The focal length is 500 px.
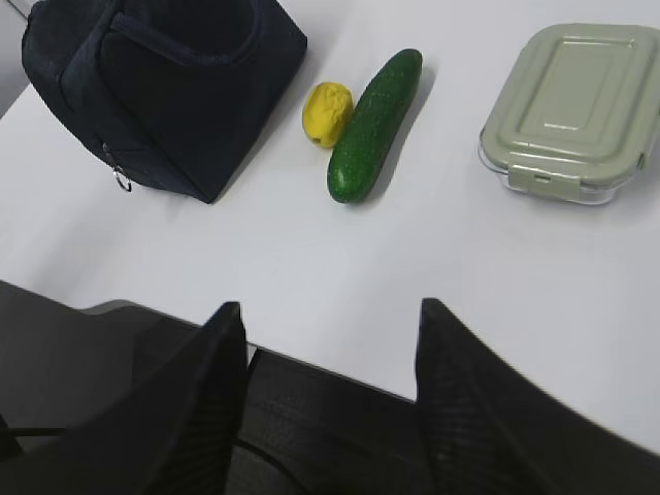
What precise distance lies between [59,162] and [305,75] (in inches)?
13.71

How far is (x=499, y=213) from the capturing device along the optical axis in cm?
38.7

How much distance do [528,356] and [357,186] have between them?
7.17 inches

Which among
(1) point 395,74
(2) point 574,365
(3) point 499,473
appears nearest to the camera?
(3) point 499,473

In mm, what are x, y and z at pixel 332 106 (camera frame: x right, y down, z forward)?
(0, -112, 467)

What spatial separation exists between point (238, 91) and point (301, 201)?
0.125m

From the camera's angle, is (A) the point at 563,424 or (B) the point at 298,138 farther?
(B) the point at 298,138

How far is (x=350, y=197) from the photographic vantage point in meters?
0.421

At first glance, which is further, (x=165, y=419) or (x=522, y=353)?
(x=522, y=353)

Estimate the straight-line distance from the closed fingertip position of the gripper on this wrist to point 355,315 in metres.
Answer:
0.273

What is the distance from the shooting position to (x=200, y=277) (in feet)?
1.539

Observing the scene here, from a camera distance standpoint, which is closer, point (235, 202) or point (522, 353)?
point (522, 353)

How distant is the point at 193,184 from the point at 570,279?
33.9cm

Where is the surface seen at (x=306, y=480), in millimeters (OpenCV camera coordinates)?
(-56, 557, 1127)

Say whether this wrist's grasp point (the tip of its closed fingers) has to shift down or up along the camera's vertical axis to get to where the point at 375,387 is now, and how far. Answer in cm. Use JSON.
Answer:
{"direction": "down", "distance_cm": 8.6}

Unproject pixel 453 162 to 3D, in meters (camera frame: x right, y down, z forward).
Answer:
(0.102, -0.056, 0.429)

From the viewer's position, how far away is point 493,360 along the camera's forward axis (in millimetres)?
91

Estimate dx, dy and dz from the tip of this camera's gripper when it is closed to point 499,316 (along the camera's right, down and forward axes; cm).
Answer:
(11.6, 3.5, 22.7)

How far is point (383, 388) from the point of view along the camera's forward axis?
1.159ft

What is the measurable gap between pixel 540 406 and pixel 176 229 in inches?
18.80

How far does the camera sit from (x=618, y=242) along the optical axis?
34.4 centimetres

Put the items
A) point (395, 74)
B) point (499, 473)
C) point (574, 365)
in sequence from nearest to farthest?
point (499, 473) < point (574, 365) < point (395, 74)

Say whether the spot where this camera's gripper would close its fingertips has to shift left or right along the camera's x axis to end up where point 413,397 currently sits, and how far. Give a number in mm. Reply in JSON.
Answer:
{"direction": "right", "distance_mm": 56}

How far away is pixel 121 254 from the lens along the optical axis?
0.527m

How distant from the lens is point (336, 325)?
392 millimetres

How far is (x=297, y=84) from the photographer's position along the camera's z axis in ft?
1.842

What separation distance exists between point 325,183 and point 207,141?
11.9 centimetres
